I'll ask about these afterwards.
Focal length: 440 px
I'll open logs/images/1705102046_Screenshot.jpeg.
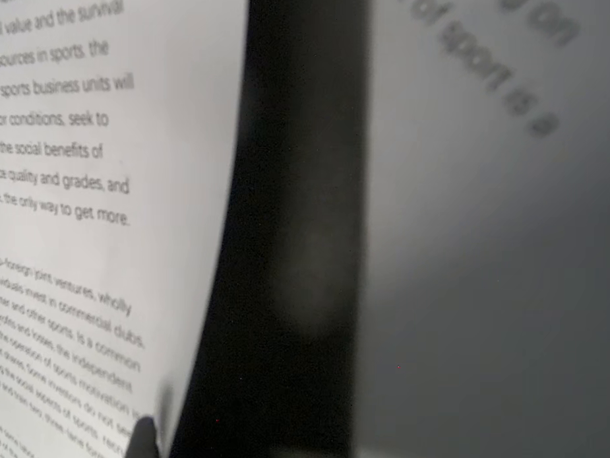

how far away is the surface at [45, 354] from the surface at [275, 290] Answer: Taking depth into account, the surface at [275, 290] and the surface at [45, 354] are 7.6 centimetres apart.
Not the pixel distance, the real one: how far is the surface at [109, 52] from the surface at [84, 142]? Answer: The distance separating the surface at [109, 52] and the surface at [84, 142] is roughly 1.9 centimetres.
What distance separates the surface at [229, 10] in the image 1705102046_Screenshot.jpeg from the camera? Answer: In camera coordinates, the surface at [229, 10] in the image 1705102046_Screenshot.jpeg has a depth of 6.3 centimetres.
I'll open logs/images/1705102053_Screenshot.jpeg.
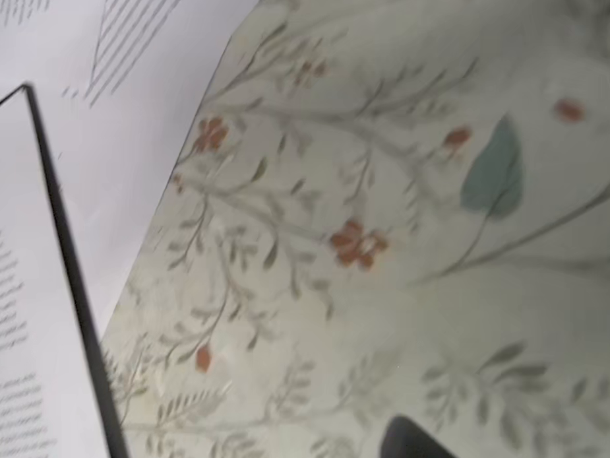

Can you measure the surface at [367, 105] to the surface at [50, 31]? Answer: A string stretched from the surface at [367, 105] to the surface at [50, 31] would measure 17.6 centimetres.
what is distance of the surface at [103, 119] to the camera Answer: The depth of the surface at [103, 119] is 20.8 centimetres.
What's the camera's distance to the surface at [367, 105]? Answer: The surface at [367, 105] has a depth from the camera of 18.6 centimetres.
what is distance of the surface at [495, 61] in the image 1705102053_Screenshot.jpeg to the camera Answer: The distance from the camera to the surface at [495, 61] in the image 1705102053_Screenshot.jpeg is 17.8 centimetres.
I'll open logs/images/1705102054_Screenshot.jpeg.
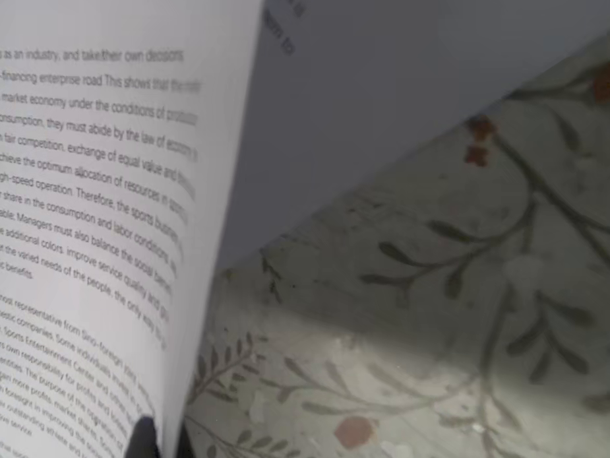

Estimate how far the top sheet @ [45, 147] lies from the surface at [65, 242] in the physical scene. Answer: A string stretched from the surface at [65, 242] to the top sheet @ [45, 147] would measure 3.0 centimetres.
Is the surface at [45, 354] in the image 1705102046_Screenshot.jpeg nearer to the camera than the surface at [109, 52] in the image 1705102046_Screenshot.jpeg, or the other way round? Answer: Of the surface at [109, 52] in the image 1705102046_Screenshot.jpeg and the surface at [45, 354] in the image 1705102046_Screenshot.jpeg, nearest the camera position is the surface at [109, 52] in the image 1705102046_Screenshot.jpeg.
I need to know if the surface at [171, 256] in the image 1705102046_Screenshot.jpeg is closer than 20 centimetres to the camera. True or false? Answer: true
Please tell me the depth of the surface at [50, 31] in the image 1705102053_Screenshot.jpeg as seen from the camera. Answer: Measured from the camera, the surface at [50, 31] in the image 1705102053_Screenshot.jpeg is 21.6 centimetres away.
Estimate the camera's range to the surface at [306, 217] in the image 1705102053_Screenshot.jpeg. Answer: The depth at the surface at [306, 217] in the image 1705102053_Screenshot.jpeg is 19.0 centimetres.
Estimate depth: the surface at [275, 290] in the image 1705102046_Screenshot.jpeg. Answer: The surface at [275, 290] in the image 1705102046_Screenshot.jpeg is at a depth of 7.6 centimetres.
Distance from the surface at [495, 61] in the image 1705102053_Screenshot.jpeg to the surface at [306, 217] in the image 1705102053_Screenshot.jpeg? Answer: As the crow flies, the surface at [306, 217] in the image 1705102053_Screenshot.jpeg to the surface at [495, 61] in the image 1705102053_Screenshot.jpeg is 8.2 centimetres.
